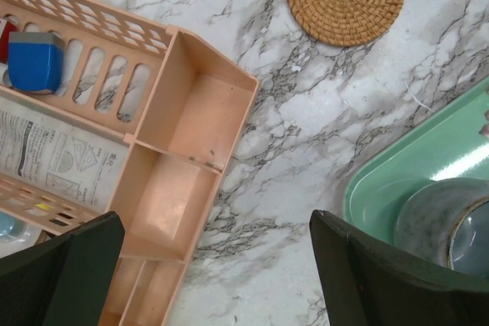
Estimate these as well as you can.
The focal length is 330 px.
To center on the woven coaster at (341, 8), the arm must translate right.
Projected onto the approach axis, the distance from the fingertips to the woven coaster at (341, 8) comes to 23 cm.
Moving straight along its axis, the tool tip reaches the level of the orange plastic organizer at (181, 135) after 15 cm.
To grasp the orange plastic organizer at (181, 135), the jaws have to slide left.
